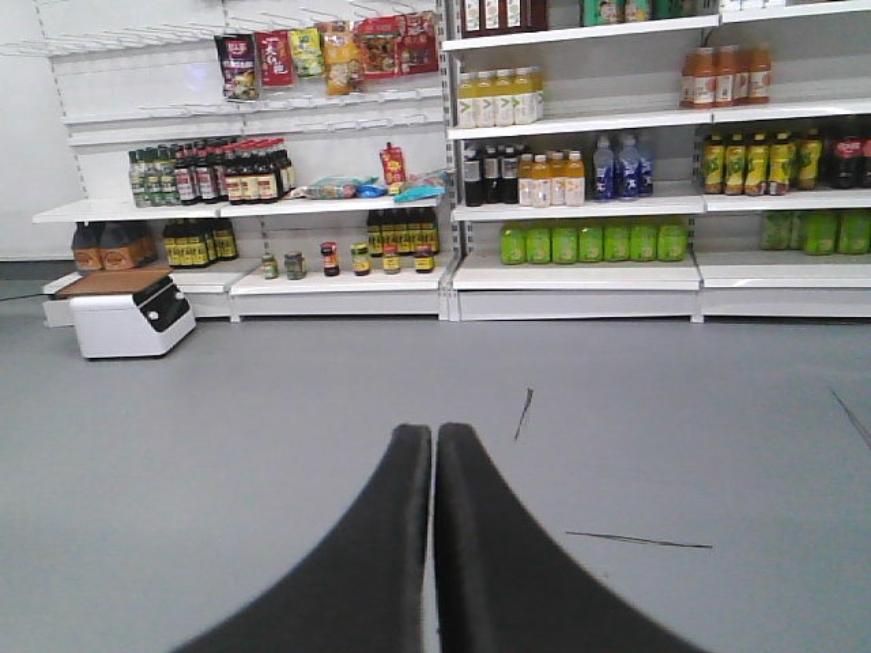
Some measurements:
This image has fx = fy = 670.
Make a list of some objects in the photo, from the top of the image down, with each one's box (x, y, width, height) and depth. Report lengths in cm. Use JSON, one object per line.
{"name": "red snack bag", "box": [399, 11, 39, 64], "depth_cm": 263.9}
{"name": "red snack bag", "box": [357, 16, 47, 63], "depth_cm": 264.8}
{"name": "red snack bag", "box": [254, 31, 40, 56], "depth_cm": 275.3}
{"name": "orange juice bottle", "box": [747, 46, 25, 57], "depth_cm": 228.3}
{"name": "yellow bottle", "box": [513, 67, 23, 58], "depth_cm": 236.9}
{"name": "yellow bottle", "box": [494, 68, 20, 59], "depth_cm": 237.3}
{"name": "yellow bottle", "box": [474, 71, 21, 57], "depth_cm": 238.8}
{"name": "yellow bottle", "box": [456, 72, 20, 56], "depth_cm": 240.2}
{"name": "red snack bag", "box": [380, 141, 26, 54], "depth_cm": 279.5}
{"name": "yellow bottle", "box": [565, 151, 20, 56], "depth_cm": 240.1}
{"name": "yellow bottle", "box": [550, 151, 16, 54], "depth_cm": 242.9}
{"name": "yellow bottle", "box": [517, 154, 16, 53], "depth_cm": 246.4}
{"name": "orange juice bottle", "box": [531, 155, 22, 53], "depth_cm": 244.3}
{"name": "green bottle", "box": [501, 223, 26, 42], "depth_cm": 267.2}
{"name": "small glass jar", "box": [320, 241, 20, 37], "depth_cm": 273.6}
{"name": "small glass jar", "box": [351, 242, 21, 34], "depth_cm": 274.7}
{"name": "small glass jar", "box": [382, 245, 19, 30], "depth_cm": 273.4}
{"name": "small glass jar", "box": [414, 245, 22, 28], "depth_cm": 271.9}
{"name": "small glass jar", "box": [284, 250, 22, 30], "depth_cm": 277.4}
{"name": "small glass jar", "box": [261, 253, 18, 27], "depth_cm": 286.8}

